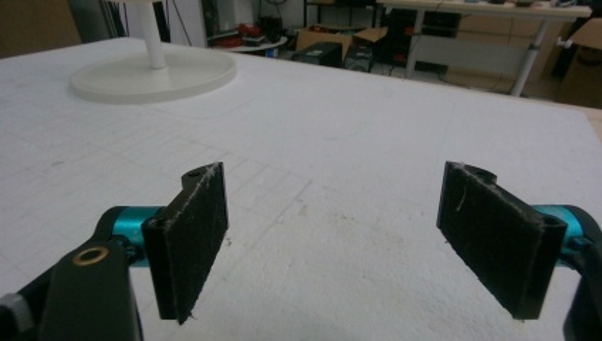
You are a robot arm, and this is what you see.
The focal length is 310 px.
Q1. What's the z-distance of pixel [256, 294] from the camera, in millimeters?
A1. 146 millimeters from the camera.

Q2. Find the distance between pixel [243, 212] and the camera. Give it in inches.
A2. 8 inches from the camera.

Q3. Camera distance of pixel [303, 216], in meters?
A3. Somewhere near 0.19 meters.

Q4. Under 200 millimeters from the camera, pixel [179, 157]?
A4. Nope

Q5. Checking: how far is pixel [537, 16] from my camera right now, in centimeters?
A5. 114 centimeters.

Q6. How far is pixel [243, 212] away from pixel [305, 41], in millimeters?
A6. It comes to 2790 millimeters.

